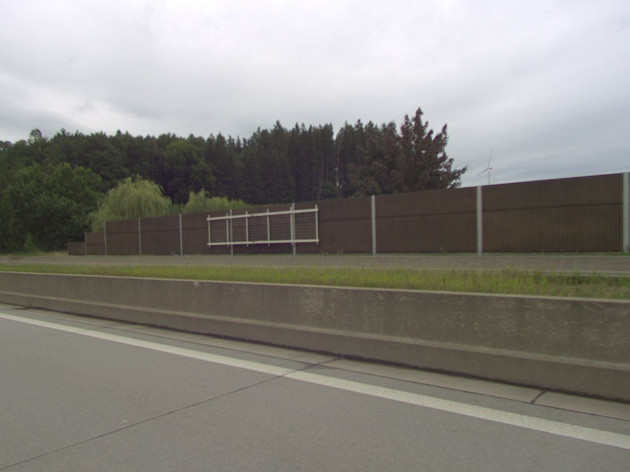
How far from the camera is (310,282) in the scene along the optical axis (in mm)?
7761

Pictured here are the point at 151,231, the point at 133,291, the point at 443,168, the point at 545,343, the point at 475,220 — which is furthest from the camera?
the point at 151,231

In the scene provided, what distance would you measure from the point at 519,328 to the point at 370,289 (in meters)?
1.89

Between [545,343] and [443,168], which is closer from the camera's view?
[545,343]

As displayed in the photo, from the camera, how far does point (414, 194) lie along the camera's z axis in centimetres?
2738

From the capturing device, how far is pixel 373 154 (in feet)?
106

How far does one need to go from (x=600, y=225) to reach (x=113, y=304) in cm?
2120

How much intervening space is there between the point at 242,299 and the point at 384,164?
86.9ft

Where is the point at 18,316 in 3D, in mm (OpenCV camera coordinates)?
(-7137, 1881, 10613)

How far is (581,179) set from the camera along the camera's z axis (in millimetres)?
22964

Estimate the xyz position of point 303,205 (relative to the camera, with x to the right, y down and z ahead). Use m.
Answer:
(-0.83, -1.96, 31.68)

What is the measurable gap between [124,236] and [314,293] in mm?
40890

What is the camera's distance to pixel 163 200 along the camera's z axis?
61.6m

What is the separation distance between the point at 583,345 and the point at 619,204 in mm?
20015

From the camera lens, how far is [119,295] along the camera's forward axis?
10182 millimetres

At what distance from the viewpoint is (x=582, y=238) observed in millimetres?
22981

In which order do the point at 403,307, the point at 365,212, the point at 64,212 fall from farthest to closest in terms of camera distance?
the point at 64,212 > the point at 365,212 > the point at 403,307

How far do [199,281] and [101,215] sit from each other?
55074 mm

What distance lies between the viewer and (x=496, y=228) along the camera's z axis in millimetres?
25043

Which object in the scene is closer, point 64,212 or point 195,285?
point 195,285

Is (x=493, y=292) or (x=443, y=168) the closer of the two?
(x=493, y=292)

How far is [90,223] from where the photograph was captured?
2443 inches

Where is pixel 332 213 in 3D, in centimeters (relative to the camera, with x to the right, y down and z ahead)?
(102, -140, 3042)
